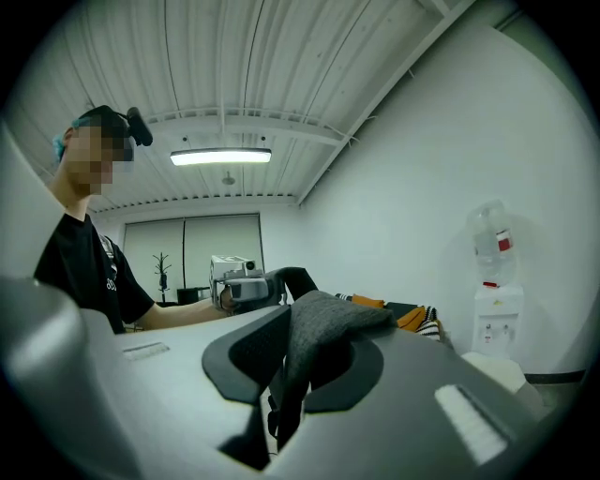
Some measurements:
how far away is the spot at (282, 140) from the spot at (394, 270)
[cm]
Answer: 217.8
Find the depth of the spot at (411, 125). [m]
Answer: 0.922
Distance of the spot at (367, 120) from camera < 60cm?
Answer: no
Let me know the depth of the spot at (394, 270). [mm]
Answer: 1318
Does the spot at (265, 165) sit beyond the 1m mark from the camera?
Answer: yes
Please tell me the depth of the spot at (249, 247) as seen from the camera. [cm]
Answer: 306.7
